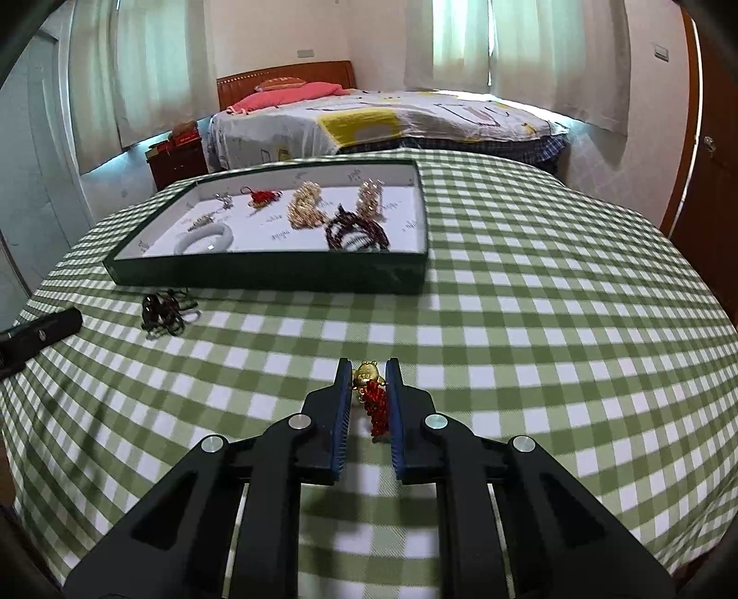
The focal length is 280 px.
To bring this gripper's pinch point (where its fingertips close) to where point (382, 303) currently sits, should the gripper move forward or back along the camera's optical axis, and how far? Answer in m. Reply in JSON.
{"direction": "forward", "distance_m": 0.060}

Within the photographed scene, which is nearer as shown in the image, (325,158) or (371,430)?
(371,430)

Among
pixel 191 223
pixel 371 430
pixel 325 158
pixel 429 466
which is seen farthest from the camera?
pixel 325 158

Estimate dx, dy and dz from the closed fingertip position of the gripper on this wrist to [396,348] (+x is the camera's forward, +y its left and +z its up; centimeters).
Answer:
(3.2, -1.5, 0.7)

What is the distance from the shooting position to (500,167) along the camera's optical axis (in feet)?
1.55

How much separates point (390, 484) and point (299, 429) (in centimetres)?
6.3

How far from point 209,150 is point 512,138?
222.7cm

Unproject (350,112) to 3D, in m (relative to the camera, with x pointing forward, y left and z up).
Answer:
(0.582, 0.045, 0.447)

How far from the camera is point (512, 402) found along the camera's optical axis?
12.9 centimetres

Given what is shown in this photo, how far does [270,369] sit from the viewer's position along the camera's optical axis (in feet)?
0.50

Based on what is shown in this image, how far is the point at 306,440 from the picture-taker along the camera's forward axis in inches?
2.81

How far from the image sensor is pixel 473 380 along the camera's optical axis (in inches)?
5.58

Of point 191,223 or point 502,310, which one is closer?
point 502,310

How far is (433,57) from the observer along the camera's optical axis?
1422 mm

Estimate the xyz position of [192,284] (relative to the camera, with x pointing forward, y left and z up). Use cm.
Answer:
(21.0, 15.1, 1.1)

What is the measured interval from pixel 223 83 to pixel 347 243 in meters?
2.58

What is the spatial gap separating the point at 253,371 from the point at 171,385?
0.06 metres

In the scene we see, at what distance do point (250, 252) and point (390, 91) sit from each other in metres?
2.60

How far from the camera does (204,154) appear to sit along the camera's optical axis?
1760mm

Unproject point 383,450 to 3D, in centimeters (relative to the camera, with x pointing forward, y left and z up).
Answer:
(11.7, -0.7, -7.1)

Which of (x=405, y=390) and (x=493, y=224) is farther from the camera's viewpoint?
(x=493, y=224)

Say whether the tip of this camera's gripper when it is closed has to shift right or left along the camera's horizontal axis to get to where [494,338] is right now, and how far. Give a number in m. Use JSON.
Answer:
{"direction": "right", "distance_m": 0.076}

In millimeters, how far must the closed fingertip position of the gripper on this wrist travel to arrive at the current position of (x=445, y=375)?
44

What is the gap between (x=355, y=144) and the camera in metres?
0.61

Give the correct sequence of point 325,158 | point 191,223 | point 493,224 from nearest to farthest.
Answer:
point 493,224 < point 191,223 < point 325,158

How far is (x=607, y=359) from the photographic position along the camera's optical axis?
13.8 centimetres

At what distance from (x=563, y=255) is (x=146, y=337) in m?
0.37
